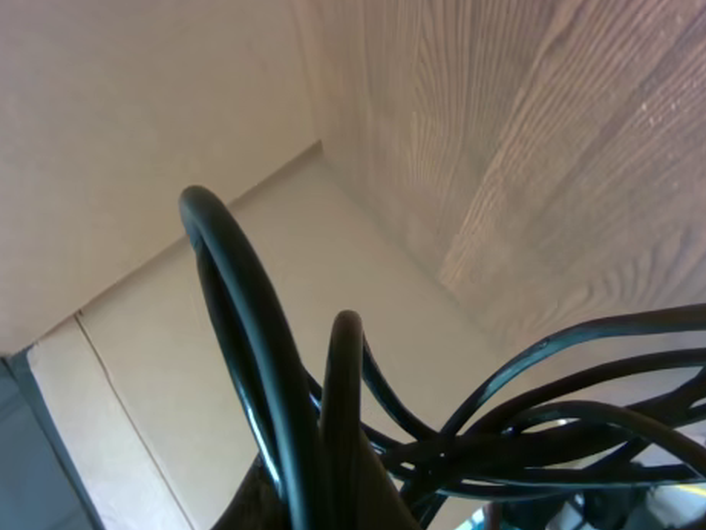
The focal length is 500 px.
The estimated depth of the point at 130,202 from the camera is 817mm.
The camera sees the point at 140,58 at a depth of 602mm.
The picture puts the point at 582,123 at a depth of 383mm.
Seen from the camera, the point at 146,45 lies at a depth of 593mm.
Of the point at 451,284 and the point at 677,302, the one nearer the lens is the point at 677,302.
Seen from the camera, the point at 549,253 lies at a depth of 561mm.
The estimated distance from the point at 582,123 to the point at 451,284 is 591mm.
